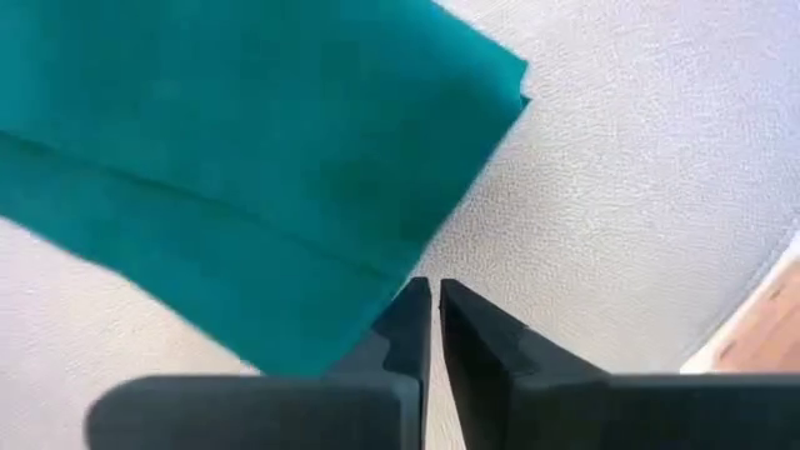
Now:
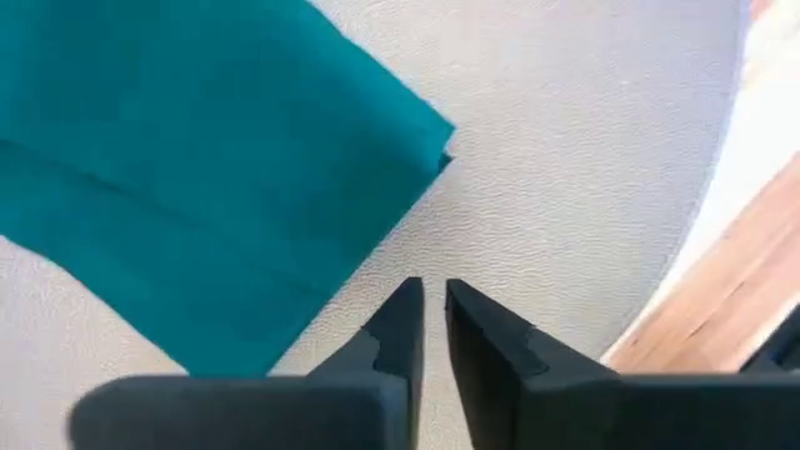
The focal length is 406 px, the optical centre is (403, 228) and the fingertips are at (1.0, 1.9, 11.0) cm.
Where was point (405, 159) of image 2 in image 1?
[475, 108]
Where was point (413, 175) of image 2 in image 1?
[485, 126]
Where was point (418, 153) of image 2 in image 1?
[490, 98]
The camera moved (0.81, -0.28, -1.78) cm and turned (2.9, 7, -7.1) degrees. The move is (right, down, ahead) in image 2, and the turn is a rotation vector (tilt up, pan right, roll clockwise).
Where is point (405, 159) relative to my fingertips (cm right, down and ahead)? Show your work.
Same point in image 1: (475, 108)
Lens distortion: small
With the camera's turn undone = (475, 108) rotated by (-2.9, -7, 7.1) degrees = (437, 138)
Shift in x = 437 − 405 = 32 px
Pixels from centre = 437 − 403 = 34 px
Depth = (focal length × move right − pixels from centre × move ahead) / shift = (406 × 0.81 − 34 × (-1.78)) / 32 = (328.86 − (-60.52)) / 32 = 389.38 / 32 = 12.2 cm
Right of the camera = (x − centre x) × depth / focal length = (405 − 403) × 12.2 / 406 = 0.1 cm
Down from the camera = (y − centre y) × depth / focal length = (159 − 228) × 12.2 / 406 = -2.1 cm
From the fingertips = (right, down, depth) − fingertips = (0.1, -2.1, 12.2) − (1.0, 1.9, 11.0) = (-0.9, -4.0, 1.2) cm
Between the fingers? no
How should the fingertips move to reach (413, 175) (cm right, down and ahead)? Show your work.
Same point in image 1: (485, 126)
Lens distortion: small
With the camera's turn undone = (485, 126) rotated by (-2.9, -7, 7.1) degrees = (444, 157)
Shift in x = 444 − 413 = 31 px
Pixels from centre = 444 − 403 = 41 px
Depth = (focal length × move right − pixels from centre × move ahead) / shift = (406 × 0.81 − 41 × (-1.78)) / 31 = (328.86 − (-72.98)) / 31 = 401.84 / 31 = 13.0 cm
Right of the camera = (x − centre x) × depth / focal length = (413 − 403) × 13.0 / 406 = 0.3 cm
Down from the camera = (y − centre y) × depth / focal length = (175 − 228) × 13.0 / 406 = -1.7 cm
From the fingertips = (right, down, depth) − fingertips = (0.3, -1.7, 13.0) − (1.0, 1.9, 11.0) = (-0.7, -3.6, 2.0) cm
Between the fingers? no
